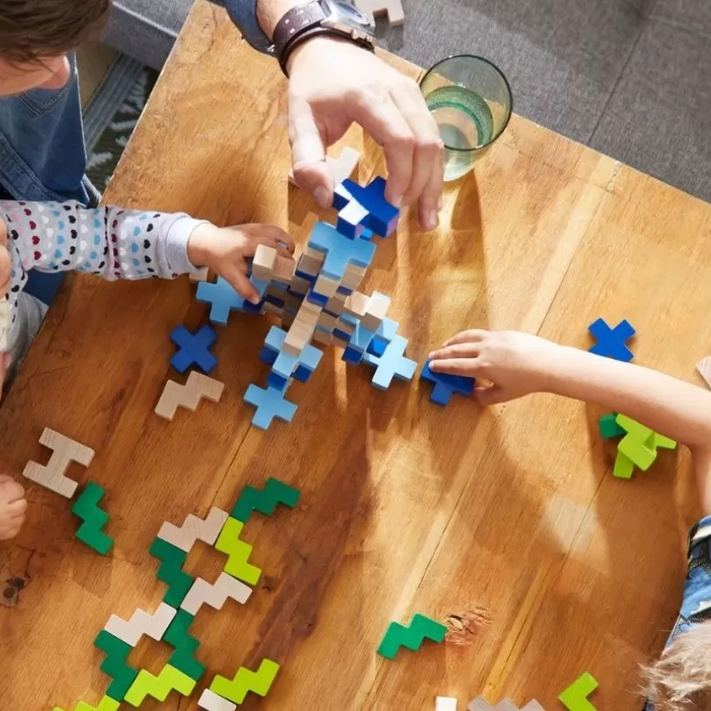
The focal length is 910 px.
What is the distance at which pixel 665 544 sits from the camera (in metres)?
1.03

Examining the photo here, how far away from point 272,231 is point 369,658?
489 mm

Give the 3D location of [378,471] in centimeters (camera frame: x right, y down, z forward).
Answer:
(3, 13, 104)

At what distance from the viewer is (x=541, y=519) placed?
1.03 meters

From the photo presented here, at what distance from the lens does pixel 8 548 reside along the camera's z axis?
1.01m

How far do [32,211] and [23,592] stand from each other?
0.43m

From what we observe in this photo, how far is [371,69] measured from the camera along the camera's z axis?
934mm

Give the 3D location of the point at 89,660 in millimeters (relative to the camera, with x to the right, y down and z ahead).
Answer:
(-294, 336, 995)

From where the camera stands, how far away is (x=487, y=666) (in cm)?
100

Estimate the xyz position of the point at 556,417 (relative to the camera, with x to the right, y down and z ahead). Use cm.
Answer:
(24, 7, 106)

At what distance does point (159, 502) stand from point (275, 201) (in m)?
0.38

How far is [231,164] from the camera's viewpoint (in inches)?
42.8

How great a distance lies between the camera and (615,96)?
1.56m

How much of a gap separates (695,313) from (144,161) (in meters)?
0.68

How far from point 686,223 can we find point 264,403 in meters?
0.55

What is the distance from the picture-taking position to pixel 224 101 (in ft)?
3.58

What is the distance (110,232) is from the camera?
1025 millimetres

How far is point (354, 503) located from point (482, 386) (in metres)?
0.20
